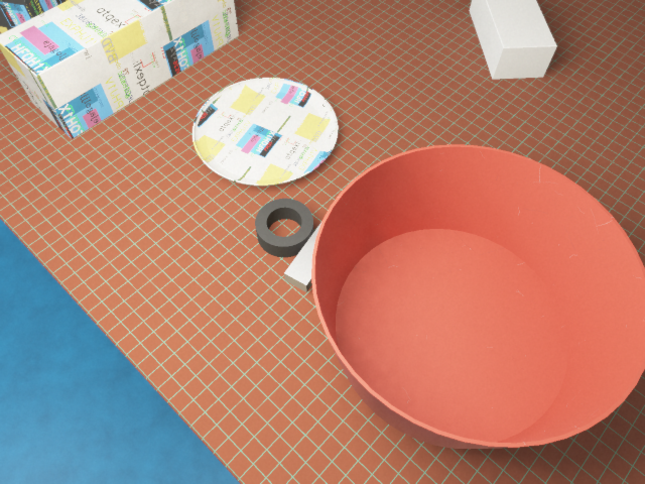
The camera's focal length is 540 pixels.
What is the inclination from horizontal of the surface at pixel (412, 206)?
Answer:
80 deg
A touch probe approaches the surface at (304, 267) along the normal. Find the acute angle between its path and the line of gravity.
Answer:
0 deg
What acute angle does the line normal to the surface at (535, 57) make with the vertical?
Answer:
90 deg
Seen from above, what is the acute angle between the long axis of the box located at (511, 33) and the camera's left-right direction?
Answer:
86 deg
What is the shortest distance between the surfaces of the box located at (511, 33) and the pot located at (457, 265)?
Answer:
0.21 meters
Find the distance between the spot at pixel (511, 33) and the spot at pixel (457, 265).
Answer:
0.29 meters
